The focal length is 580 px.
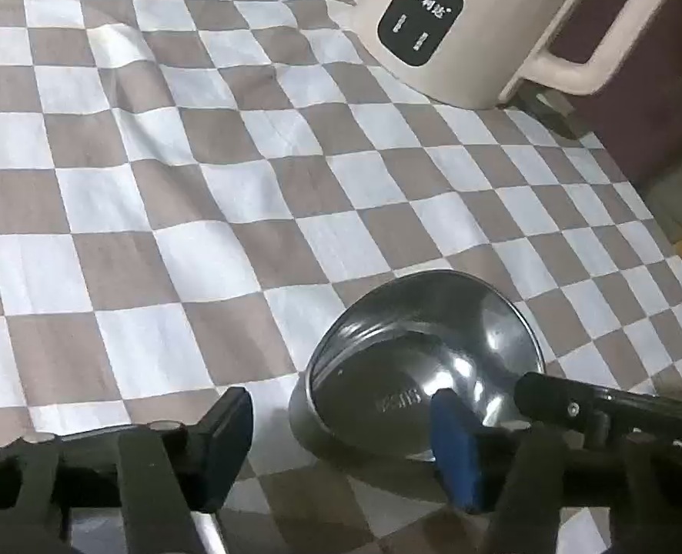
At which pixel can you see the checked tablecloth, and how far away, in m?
(75, 168), 0.257 m

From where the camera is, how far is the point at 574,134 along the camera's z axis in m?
0.478

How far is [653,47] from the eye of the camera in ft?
5.213

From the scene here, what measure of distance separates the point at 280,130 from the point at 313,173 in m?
0.035

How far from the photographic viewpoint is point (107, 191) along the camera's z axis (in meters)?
0.258

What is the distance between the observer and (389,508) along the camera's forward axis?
0.231 m

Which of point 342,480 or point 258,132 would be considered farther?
point 258,132

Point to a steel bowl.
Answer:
(414, 368)

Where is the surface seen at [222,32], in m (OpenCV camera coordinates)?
(-0.080, -0.164, 0.358)

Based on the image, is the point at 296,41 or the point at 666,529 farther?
the point at 296,41

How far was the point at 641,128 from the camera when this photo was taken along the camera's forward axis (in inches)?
68.23

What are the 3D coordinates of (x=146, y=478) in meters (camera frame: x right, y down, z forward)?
(-0.030, 0.032, 0.083)

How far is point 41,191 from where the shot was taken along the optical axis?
0.243 metres

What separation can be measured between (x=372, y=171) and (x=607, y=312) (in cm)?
18.5

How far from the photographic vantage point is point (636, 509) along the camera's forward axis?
0.070 meters

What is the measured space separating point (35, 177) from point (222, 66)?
0.470ft

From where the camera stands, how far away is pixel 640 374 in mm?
343

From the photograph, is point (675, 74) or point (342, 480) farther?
point (675, 74)

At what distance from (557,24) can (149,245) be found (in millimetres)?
318

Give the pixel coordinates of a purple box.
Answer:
(653,76)
